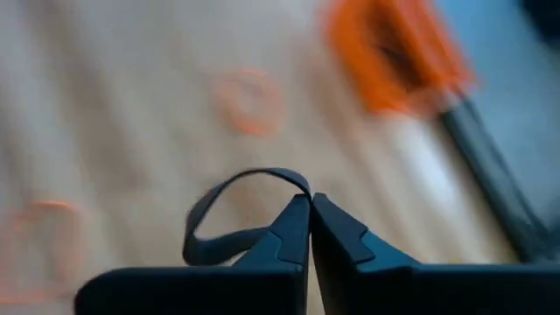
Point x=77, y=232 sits 204 mm from the camera.
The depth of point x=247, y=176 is 254 mm.
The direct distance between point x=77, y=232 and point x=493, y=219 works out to 418 mm.
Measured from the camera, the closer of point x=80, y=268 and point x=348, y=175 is point x=80, y=268.
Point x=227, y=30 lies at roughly 282 mm from the camera.
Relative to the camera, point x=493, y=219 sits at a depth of 334 mm.
